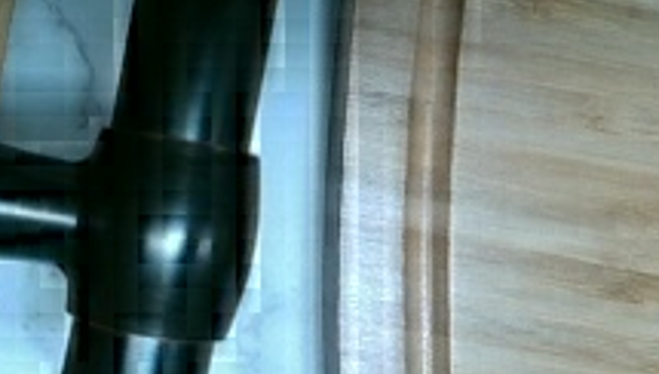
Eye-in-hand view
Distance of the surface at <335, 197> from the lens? About 21.6 cm.
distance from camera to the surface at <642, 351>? About 22.5 cm.
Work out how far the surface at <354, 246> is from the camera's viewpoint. About 21.3 cm.
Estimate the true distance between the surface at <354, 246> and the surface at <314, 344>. About 2.8 cm.
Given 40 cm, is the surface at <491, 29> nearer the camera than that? Yes.
